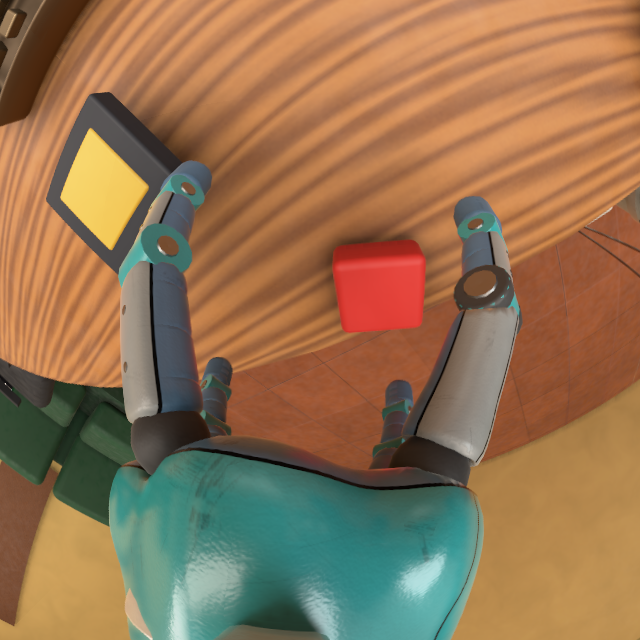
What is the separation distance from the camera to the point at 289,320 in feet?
0.665

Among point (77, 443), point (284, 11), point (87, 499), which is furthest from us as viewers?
point (77, 443)

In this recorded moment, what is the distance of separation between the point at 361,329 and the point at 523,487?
9.132 ft

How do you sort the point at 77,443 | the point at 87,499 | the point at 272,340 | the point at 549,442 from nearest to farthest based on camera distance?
1. the point at 272,340
2. the point at 87,499
3. the point at 77,443
4. the point at 549,442

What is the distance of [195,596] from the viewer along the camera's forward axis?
0.019 meters

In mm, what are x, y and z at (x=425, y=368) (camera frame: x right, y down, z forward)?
(534, 246, 1378)

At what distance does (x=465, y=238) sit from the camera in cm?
7.6

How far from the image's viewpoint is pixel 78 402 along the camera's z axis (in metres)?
1.169

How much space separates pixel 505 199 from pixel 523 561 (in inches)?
109.86

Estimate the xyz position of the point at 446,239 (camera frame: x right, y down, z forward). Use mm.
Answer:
(75, -48, 154)

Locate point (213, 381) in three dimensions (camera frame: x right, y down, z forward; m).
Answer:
(-0.054, 0.031, 0.136)

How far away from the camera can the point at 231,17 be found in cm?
8.0

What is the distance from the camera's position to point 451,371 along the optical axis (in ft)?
0.165

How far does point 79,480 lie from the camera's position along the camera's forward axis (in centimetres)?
122.1

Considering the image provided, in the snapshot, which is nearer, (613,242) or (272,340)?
(272,340)

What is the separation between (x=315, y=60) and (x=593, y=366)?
2.282 m

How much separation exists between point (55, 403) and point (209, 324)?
166.7cm

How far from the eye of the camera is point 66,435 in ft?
4.453

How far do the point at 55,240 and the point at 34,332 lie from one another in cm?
19.6

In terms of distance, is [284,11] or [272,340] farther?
[272,340]

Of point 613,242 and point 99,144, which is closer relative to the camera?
point 99,144

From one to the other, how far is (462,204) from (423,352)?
1.312 m

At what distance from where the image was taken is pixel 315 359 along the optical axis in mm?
1381
